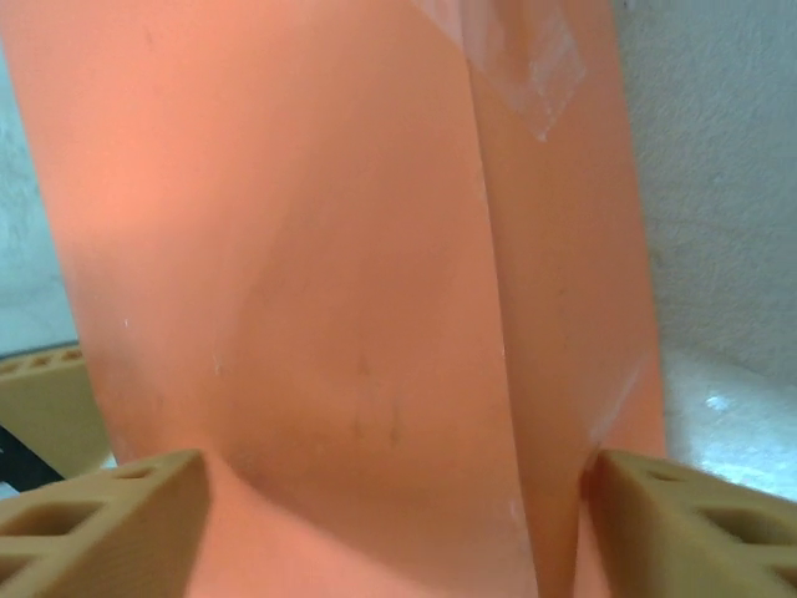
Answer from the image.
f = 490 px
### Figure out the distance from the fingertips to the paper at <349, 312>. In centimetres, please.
3.7 cm

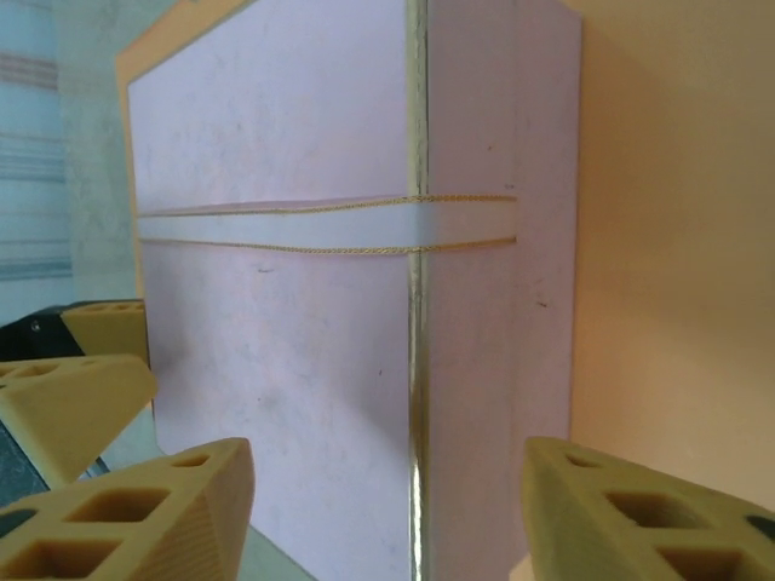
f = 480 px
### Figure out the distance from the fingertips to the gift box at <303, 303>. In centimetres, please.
4.0 cm

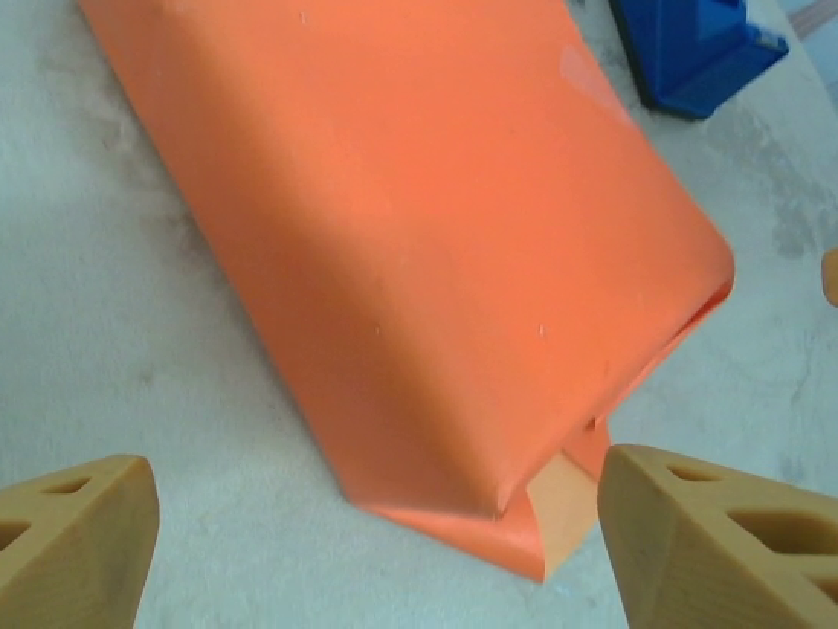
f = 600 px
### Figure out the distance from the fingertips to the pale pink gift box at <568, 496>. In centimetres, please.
18.0 cm

